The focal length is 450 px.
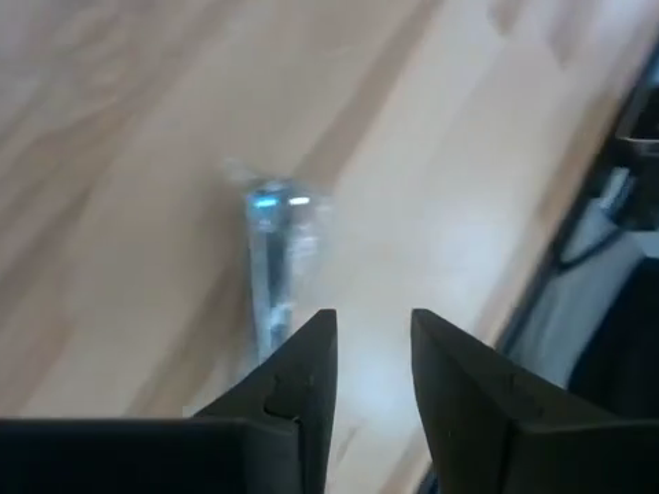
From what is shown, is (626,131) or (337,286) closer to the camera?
(337,286)

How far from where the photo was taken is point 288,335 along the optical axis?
15.6 centimetres

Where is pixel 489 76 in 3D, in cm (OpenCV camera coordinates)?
(7.1, -7.5, 19.4)

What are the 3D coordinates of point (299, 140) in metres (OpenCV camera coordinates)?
(-0.010, -0.035, 0.148)

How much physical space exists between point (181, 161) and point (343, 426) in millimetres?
119

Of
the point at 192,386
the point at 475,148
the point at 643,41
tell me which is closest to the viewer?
the point at 192,386

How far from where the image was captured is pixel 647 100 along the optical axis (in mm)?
243

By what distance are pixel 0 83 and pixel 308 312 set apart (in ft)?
0.354

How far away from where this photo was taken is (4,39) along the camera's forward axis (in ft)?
0.339

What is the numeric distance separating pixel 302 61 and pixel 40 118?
0.077m

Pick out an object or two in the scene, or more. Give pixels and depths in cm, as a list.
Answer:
- thin silver tube (269, 268): 14.7 cm

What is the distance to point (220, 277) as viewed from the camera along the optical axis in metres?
0.140

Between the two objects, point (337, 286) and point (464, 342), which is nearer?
point (464, 342)

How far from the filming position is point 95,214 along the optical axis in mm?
119

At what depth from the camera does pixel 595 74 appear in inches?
9.50

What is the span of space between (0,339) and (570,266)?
262mm

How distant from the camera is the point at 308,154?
0.495 ft

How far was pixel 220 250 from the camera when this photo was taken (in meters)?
0.139
